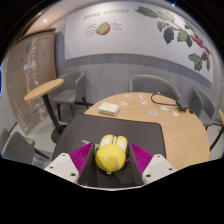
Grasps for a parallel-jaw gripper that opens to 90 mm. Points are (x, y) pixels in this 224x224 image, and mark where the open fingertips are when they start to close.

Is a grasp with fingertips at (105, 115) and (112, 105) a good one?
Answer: Yes

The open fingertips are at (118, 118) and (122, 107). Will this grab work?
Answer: No

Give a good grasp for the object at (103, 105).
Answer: [[96, 109], [121, 110]]

